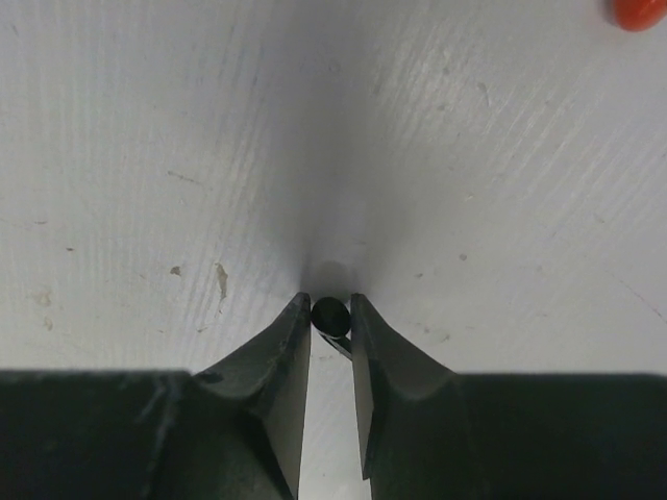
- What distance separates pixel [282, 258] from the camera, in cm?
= 14.1
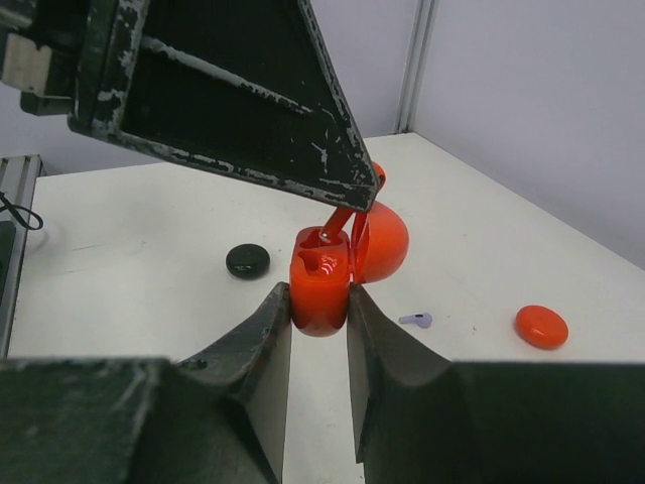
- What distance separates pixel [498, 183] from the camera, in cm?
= 71.2
